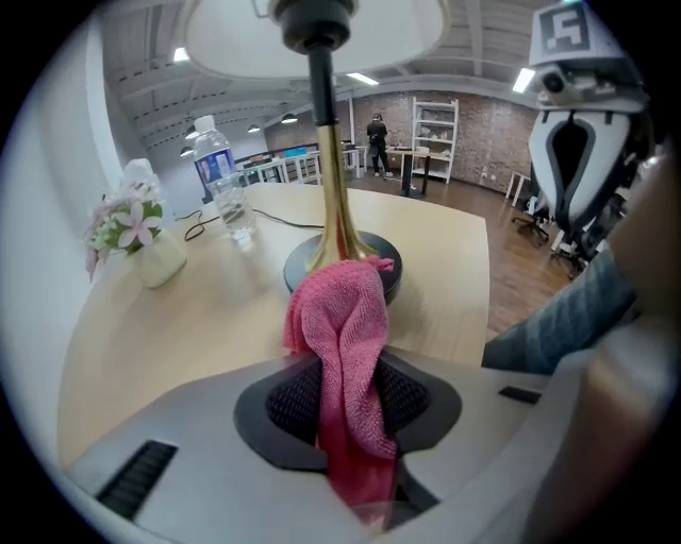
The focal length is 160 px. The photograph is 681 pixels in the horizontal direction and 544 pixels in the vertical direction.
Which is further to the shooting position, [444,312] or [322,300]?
[444,312]

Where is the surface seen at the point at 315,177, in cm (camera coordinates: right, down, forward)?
(-65.8, -226.7, 363.9)

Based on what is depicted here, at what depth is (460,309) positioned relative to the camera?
0.450 ft

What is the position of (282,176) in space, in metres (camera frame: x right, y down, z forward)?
(-1.240, -1.928, 2.964)

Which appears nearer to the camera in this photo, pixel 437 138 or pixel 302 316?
pixel 302 316

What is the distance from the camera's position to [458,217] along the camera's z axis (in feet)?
0.944

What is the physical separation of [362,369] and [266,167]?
311.9cm

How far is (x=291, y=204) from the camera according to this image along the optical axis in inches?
15.79

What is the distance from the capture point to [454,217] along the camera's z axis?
0.950 feet

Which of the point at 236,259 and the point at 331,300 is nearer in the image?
the point at 331,300

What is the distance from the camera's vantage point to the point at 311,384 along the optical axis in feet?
0.262

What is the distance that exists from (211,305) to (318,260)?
15.0 centimetres

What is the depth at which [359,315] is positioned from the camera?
0.098 m

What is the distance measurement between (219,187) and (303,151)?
11.098 ft

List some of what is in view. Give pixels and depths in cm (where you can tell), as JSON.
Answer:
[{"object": "brass stem", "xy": [334, 180], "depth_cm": 11.4}, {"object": "clear water bottle", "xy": [223, 187]}, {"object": "pink cloth", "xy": [346, 341], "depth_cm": 9.4}]

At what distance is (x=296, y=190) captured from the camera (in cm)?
50.5

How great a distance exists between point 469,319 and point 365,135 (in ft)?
17.298

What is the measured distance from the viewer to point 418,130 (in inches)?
112.71
